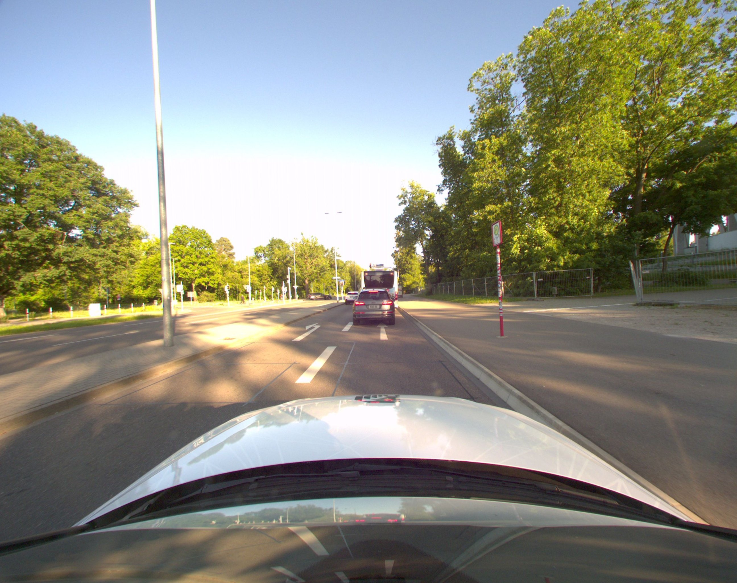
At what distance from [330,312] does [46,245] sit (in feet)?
106

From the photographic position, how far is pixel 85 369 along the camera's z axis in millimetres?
5010

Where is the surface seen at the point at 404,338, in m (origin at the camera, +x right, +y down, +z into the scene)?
(0.95, 1.51, 8.63)

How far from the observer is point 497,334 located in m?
7.53

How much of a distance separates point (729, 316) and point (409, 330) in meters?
9.06

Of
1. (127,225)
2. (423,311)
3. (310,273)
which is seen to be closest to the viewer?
(423,311)

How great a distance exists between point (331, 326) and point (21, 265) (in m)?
38.2

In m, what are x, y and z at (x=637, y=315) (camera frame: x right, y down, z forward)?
(8.93, 0.86, 9.34)

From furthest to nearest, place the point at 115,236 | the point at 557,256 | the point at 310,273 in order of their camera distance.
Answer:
the point at 310,273 > the point at 115,236 > the point at 557,256

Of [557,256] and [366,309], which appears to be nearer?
[366,309]

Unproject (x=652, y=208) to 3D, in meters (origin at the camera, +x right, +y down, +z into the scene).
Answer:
(25.73, -7.41, 25.47)

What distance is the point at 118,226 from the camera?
31.6 meters

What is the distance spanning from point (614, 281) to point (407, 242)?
2658 cm

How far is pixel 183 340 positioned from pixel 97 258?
32.8 m

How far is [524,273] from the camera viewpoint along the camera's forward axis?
948 inches

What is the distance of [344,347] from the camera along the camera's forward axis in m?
7.50

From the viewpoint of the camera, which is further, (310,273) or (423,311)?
(310,273)

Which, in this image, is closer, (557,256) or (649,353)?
(649,353)

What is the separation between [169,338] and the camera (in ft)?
28.4

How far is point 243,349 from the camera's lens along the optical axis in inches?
289

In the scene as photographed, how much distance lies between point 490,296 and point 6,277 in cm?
4718

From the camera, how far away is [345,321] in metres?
13.9

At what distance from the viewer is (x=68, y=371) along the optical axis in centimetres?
499
